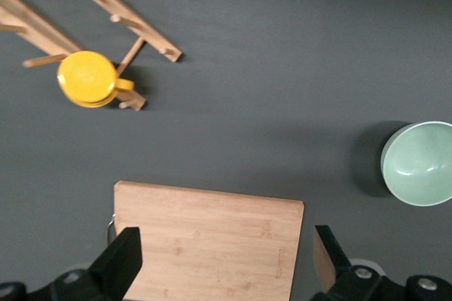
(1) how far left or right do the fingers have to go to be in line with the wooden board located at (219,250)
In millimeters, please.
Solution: 40mm to the left.
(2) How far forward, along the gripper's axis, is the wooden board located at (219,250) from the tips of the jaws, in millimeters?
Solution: 358mm.
